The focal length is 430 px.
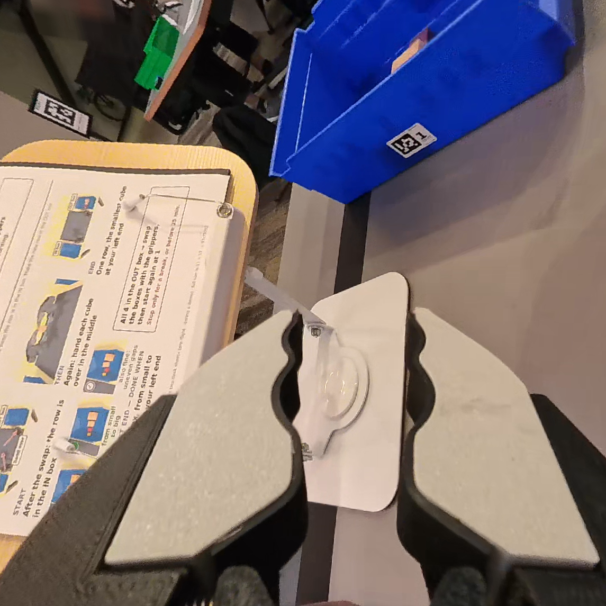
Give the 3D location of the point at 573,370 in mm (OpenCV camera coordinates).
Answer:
(175, 43, 251)

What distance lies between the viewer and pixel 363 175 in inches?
18.87

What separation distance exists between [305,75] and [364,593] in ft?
1.859

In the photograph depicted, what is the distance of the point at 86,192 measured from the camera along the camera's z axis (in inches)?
15.38

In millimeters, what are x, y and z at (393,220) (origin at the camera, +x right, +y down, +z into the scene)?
(99, -85, 455)

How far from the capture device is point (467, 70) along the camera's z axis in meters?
0.336

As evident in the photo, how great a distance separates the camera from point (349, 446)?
1.292 feet

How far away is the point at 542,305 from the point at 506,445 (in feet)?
0.822

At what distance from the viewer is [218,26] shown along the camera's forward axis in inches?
87.21

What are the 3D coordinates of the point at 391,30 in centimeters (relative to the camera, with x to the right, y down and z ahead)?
(10.9, -31.5, 52.8)

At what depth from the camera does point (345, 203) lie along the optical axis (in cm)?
53.8

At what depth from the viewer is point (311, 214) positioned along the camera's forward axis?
0.609 m

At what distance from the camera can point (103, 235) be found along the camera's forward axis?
0.372 m

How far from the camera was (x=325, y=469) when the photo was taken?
1.350 feet
